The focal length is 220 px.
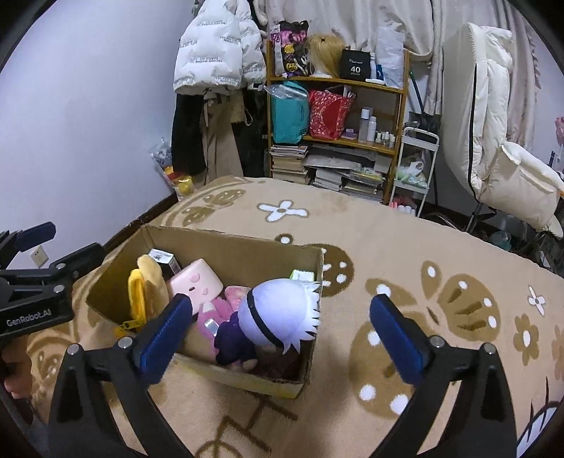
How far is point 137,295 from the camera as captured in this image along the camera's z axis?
6.92 inches

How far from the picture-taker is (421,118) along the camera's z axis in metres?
0.754

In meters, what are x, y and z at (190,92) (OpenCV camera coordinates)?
(-0.388, -0.605, 0.727)

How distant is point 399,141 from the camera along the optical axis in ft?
2.856

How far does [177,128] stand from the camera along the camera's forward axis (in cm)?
93.2

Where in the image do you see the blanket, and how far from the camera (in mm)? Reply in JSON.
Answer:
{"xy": [405, 268], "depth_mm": 347}

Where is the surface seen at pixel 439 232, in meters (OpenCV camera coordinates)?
(0.392, -0.003, 0.436)

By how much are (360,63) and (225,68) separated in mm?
620

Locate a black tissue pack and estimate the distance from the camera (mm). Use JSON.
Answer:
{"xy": [164, 259], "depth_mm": 268}

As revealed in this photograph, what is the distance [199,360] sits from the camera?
225 millimetres

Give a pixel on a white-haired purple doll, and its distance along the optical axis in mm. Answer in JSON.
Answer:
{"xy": [279, 317], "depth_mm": 159}

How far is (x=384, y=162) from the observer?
3.407ft

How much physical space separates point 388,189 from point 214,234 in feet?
3.461

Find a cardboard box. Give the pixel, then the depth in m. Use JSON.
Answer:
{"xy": [233, 252], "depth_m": 0.258}

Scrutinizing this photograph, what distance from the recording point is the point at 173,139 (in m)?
0.972

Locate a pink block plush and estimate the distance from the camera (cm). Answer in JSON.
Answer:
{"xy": [196, 285], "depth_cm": 24.2}

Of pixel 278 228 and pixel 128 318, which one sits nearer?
pixel 128 318

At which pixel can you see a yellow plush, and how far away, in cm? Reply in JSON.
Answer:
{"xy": [138, 299], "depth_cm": 17.4}

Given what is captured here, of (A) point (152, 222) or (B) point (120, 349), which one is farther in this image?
(A) point (152, 222)

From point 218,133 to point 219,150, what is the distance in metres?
0.102

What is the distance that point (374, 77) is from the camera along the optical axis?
30.73 inches

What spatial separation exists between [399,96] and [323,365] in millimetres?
1209

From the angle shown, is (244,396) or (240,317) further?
(244,396)
